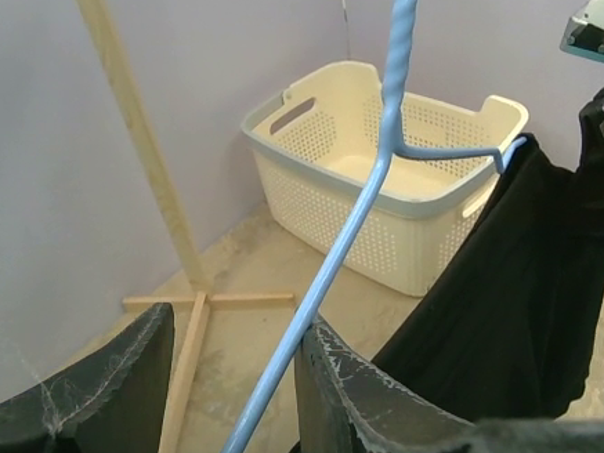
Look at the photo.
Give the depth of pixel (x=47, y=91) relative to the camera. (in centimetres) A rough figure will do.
Roughly 64 centimetres from the viewpoint.
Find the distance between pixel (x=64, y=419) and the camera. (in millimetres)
Depth: 71 millimetres.
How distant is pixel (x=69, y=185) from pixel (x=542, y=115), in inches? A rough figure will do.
Roughly 28 inches in a straight line.
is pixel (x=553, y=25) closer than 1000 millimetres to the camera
Yep
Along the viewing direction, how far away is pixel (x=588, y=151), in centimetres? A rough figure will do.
Maybe 38 centimetres.
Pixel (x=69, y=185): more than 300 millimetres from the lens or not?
Yep
